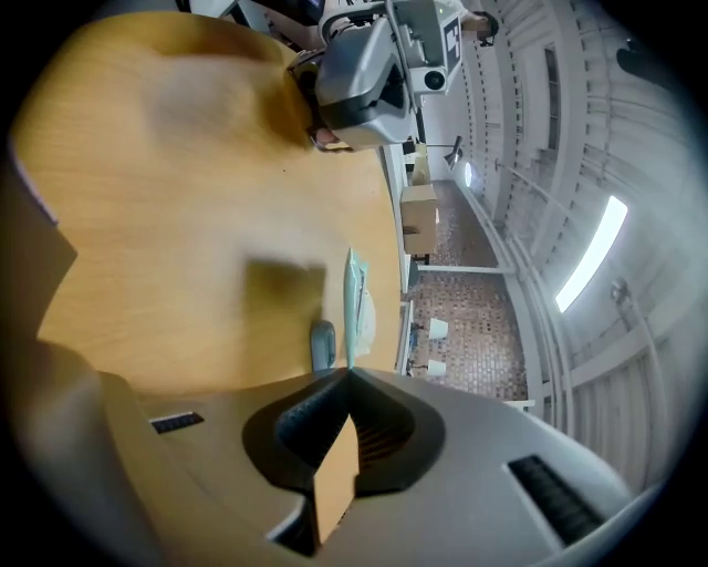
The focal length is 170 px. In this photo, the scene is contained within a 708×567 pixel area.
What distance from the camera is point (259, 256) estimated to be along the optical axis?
0.103 m

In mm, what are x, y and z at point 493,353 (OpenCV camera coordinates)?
(1774, 906, 1621)

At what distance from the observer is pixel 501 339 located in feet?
5.543

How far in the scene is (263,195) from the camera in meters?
0.102

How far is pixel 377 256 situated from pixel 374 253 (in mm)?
24

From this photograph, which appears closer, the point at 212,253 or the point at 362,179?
the point at 212,253

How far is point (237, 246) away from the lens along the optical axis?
88 millimetres

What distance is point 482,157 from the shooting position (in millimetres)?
3165

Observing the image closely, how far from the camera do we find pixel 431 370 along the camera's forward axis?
4.374ft

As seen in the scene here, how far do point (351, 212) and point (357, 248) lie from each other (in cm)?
5.8

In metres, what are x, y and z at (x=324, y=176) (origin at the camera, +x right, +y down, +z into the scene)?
(-0.030, -0.117, 0.167)

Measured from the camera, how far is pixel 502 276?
2248 mm

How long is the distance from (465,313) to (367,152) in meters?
2.513

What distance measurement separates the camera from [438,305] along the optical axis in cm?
234.7

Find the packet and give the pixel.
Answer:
(352,305)

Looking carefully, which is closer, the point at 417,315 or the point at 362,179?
the point at 362,179

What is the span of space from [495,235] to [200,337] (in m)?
4.143
